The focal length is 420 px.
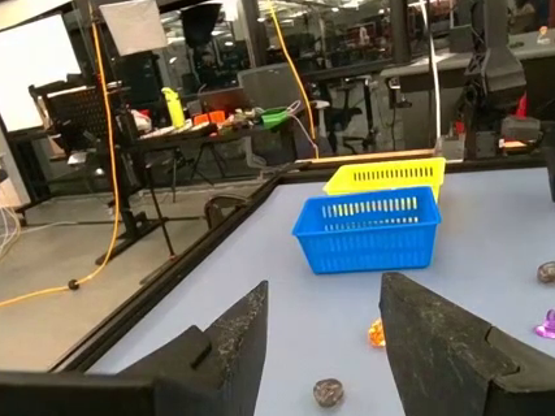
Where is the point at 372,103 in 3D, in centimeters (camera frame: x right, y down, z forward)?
(71.8, -79.0, 320.7)

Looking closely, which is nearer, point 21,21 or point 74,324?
point 74,324

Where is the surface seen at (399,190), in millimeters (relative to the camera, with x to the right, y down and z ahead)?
(148, -21, 512)

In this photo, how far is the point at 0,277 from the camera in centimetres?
295.5

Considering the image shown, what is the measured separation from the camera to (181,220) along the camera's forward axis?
3.32 m

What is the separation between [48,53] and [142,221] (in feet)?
5.15

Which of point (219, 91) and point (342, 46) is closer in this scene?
point (219, 91)

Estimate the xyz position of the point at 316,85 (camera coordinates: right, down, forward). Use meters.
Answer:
(0.289, -0.910, 3.155)

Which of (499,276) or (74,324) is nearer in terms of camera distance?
(499,276)

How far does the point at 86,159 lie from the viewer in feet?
7.99

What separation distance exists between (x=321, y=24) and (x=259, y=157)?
103.8 cm

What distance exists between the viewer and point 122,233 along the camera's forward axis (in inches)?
123.48

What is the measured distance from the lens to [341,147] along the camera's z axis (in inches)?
137.10

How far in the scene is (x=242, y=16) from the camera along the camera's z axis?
3119 millimetres

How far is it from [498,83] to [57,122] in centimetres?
240.8

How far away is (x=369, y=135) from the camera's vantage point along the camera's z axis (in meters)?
3.31

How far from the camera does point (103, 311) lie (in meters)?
2.19

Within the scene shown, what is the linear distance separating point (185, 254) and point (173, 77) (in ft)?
10.43

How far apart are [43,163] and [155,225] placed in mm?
2190

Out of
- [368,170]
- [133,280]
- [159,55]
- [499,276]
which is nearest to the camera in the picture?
[499,276]

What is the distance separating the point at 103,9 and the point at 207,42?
82.3 centimetres

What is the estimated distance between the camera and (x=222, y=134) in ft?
7.14

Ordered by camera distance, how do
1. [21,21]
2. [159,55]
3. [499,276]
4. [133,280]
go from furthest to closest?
[21,21], [159,55], [133,280], [499,276]
